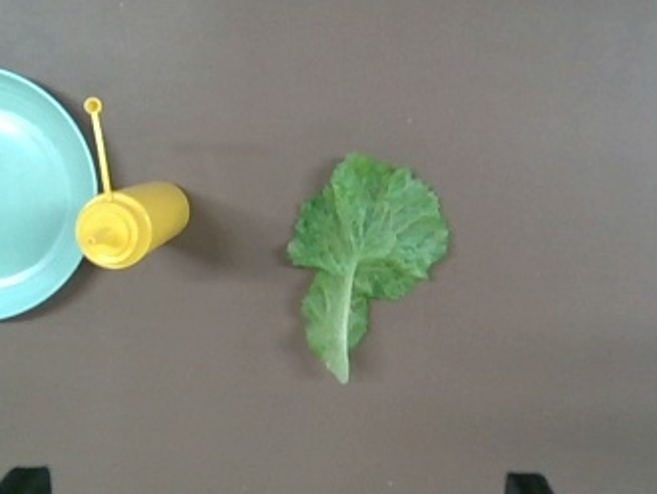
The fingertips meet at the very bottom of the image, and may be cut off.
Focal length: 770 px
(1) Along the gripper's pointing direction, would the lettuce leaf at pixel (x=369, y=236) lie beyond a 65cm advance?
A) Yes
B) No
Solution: B
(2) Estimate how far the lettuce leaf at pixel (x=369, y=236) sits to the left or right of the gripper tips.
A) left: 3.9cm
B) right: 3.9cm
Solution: B
